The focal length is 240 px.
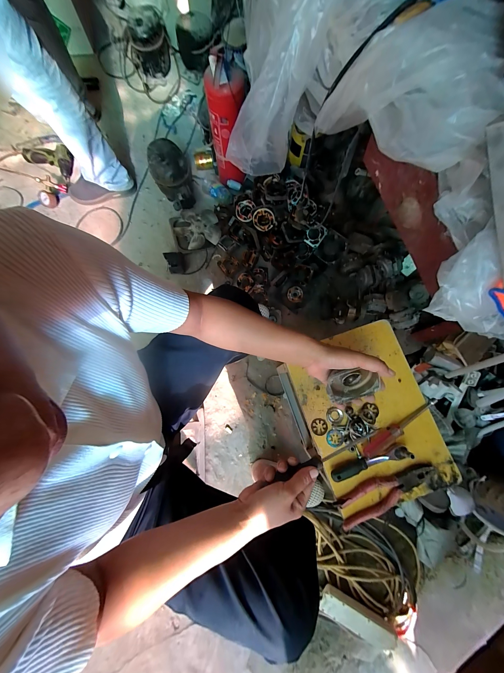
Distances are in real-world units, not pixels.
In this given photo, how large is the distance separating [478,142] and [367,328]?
1.002 ft

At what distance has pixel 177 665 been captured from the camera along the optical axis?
2.400ft

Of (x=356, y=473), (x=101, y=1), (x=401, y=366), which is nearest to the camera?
(x=356, y=473)

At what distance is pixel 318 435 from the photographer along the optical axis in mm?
464

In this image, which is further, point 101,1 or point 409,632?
point 101,1

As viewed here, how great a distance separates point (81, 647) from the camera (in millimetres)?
226

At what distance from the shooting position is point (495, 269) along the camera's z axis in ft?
0.842

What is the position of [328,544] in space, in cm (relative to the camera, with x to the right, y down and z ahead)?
(24.5, 66.8, 75.6)

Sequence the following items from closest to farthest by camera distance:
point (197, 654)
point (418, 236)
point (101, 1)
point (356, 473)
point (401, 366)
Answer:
point (418, 236) < point (356, 473) < point (401, 366) < point (197, 654) < point (101, 1)

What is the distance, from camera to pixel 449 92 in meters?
0.269

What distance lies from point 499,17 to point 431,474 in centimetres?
65.5

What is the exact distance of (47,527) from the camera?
18.9 cm

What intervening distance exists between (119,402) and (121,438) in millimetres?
40

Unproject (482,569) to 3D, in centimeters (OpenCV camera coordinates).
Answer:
(80.2, 81.4, 82.2)

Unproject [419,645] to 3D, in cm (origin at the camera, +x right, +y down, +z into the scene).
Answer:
(55.0, 101.8, 77.4)

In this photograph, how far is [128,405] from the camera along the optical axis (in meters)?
0.283

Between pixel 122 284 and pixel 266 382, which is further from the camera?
pixel 266 382

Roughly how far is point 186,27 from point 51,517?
5.318 feet

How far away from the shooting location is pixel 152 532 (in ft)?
1.105

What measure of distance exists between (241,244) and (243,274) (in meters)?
0.124

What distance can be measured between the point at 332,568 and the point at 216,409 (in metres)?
0.627

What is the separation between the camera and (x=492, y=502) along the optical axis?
68.2cm

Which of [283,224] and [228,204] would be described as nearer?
[283,224]
